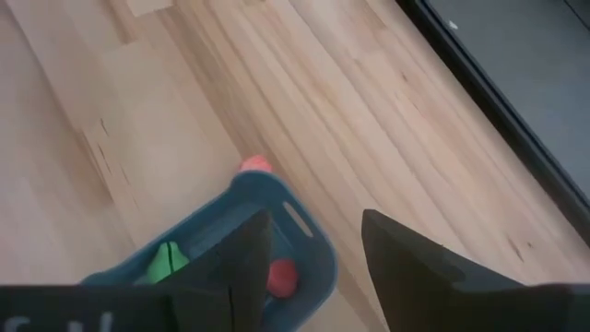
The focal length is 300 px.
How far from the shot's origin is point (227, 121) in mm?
283

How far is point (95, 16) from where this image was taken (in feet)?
0.945

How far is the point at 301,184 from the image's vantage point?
0.280m

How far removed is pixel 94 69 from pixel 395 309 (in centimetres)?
31.1

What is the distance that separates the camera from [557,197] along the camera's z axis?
1.087 ft

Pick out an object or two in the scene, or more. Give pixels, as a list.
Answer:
- dark-blue tub (229, 227)

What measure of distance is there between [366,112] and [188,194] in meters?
0.197

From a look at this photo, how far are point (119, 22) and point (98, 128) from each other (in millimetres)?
114

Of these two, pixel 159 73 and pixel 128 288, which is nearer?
pixel 128 288

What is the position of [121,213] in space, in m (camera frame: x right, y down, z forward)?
(-0.138, 0.037, 0.240)

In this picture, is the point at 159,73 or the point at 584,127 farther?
the point at 584,127

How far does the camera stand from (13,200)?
22.7 centimetres

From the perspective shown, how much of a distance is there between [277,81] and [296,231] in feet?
0.509

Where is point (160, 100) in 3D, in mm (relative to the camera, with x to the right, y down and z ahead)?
(-122, -63, 276)

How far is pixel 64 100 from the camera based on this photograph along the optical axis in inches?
10.14

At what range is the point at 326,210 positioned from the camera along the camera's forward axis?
0.277 meters

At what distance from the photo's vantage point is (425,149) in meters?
0.321

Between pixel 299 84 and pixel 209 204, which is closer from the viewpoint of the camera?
pixel 209 204
